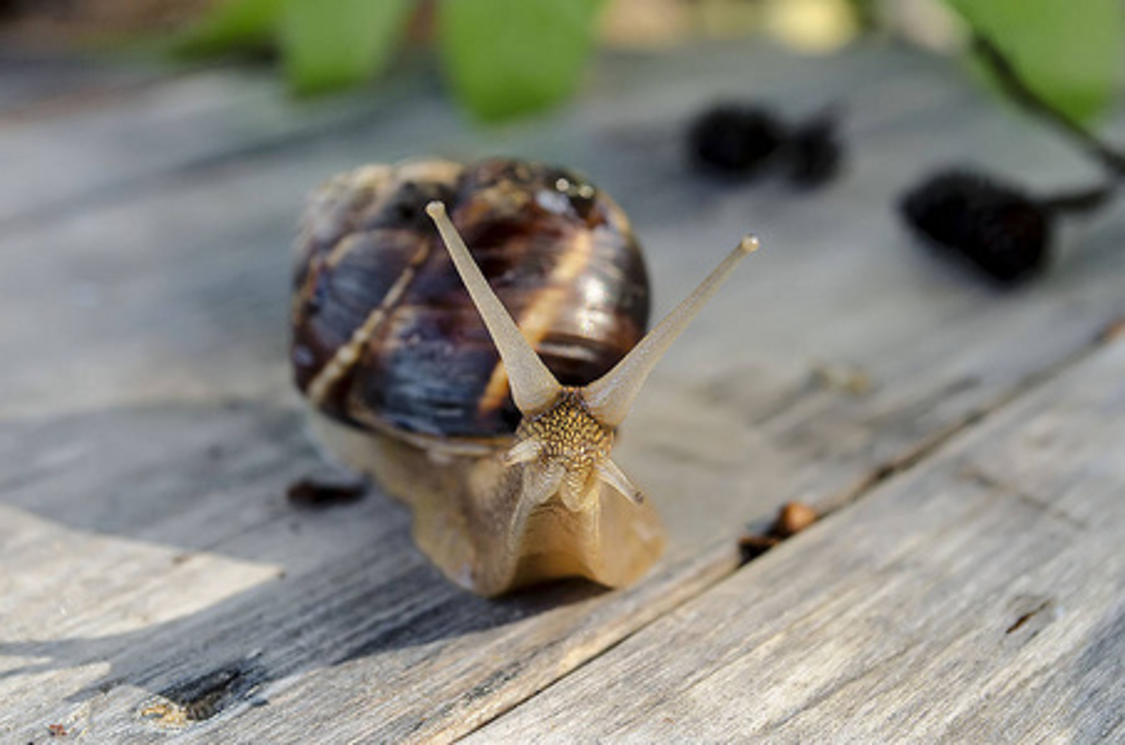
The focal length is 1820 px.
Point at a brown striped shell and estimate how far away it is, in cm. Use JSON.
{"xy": [423, 306], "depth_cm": 19.3}
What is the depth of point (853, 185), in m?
0.279
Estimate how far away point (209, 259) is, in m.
0.255
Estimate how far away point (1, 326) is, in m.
0.235
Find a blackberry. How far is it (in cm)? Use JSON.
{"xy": [982, 222], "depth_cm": 24.2}
